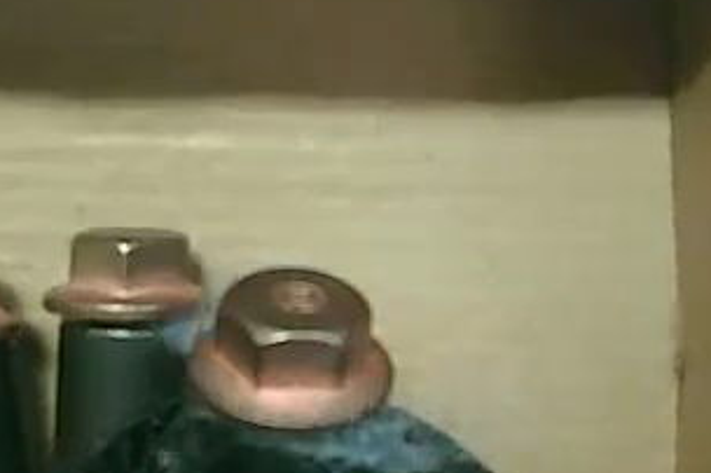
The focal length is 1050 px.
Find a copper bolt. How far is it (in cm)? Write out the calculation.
Location: (129, 272)
Edge pixels: (71, 275), (197, 275)
Apparent span = 197 − 71 = 126 px
Actual span ≈ 1.5 cm
Distance from the camera = focal length × actual span / apparent span = 1050 × 1.5 / 126 = 12.5 cm
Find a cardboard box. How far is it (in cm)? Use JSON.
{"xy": [585, 99], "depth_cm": 14.9}
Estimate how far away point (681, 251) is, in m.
0.147
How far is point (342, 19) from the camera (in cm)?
14.7
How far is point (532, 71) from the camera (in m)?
0.148
